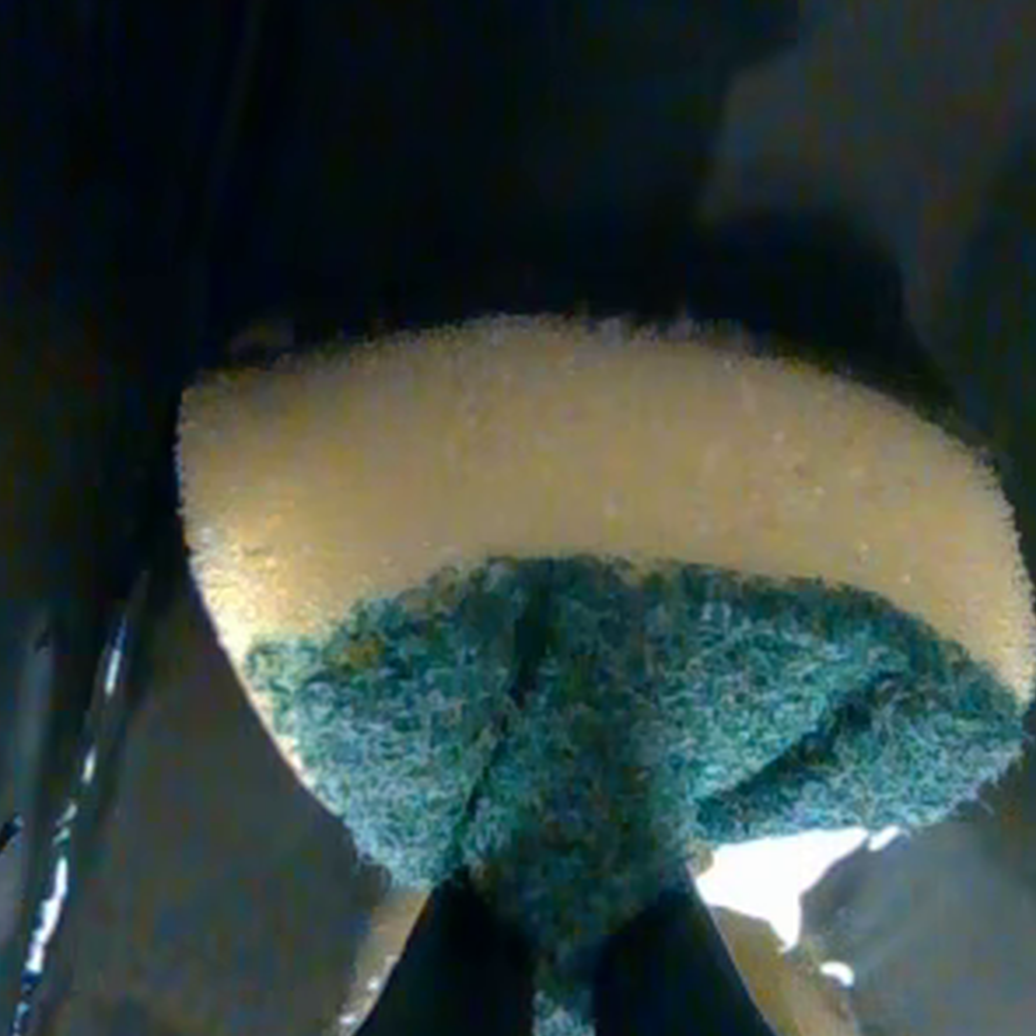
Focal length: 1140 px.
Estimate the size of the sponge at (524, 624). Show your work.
Real size ~ 5.2 cm
Endpoints: (282, 750), (925, 416)
Apparent size = sqrt((925 - 282)**2 + (750 - 416)**2) = 725 px
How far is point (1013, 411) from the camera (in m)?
0.091
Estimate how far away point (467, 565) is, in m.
0.070
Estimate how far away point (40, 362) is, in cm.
6.4
